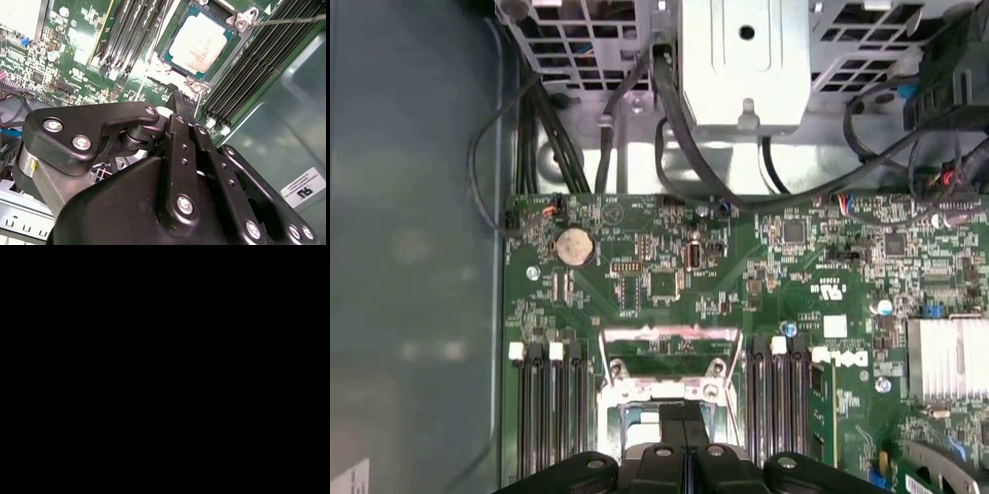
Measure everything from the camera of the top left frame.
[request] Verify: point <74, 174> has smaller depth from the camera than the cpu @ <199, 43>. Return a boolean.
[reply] true
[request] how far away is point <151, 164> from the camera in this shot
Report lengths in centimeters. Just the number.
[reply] 8.3
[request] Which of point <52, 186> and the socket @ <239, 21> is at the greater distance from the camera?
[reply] socket @ <239, 21>
